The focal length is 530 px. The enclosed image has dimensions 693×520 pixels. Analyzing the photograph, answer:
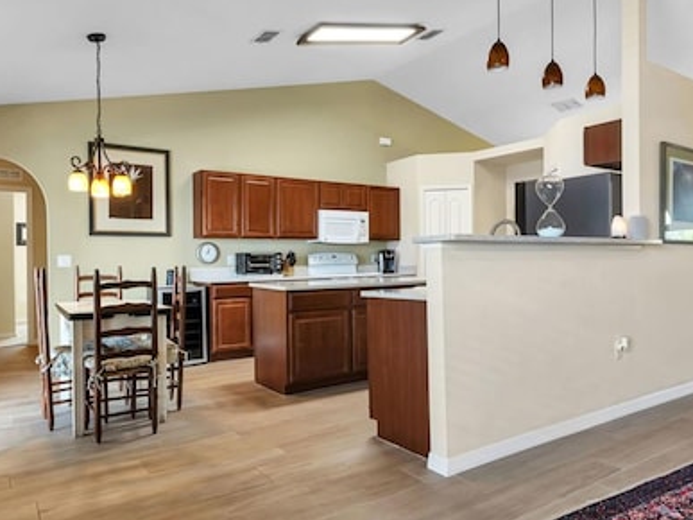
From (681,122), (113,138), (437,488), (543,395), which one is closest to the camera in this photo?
(437,488)

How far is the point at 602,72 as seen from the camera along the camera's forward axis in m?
6.13

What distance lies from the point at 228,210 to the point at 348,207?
5.59 ft

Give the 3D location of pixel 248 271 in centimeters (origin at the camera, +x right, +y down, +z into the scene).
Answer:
(-116, 14, 628)

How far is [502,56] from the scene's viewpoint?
3571 mm

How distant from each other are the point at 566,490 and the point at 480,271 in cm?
112

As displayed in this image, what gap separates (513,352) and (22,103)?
5.06m

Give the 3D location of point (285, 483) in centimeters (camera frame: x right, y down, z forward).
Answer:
(-30, 110, 260)

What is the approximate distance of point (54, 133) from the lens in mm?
5346

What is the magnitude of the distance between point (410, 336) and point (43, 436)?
7.87 ft

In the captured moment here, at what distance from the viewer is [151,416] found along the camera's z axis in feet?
11.3

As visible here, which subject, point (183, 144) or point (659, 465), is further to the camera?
point (183, 144)

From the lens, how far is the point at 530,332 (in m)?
3.01

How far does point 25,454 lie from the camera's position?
3029mm

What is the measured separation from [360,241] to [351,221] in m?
0.29

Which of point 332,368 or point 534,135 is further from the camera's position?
point 534,135

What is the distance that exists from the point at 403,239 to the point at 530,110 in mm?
2463

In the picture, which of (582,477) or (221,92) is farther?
(221,92)

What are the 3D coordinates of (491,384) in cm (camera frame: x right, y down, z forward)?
(78, 67, 284)

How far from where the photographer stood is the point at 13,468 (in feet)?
9.24

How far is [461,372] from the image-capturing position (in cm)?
272

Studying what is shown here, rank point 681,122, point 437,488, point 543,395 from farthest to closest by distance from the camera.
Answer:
point 681,122 > point 543,395 > point 437,488

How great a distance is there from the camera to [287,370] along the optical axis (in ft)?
13.8
